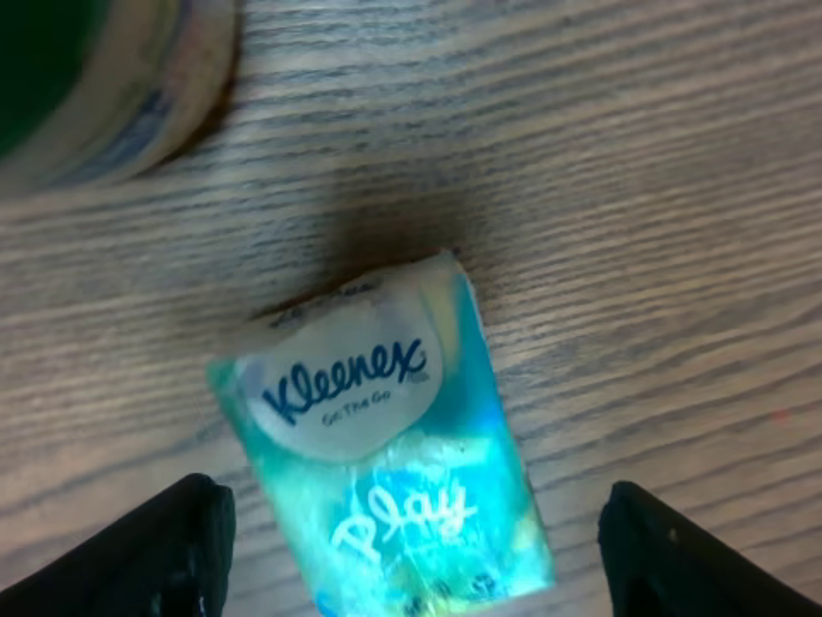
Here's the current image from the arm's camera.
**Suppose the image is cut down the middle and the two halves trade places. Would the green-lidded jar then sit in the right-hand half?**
yes

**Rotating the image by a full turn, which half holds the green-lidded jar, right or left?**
left

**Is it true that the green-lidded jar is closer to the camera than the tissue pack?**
yes

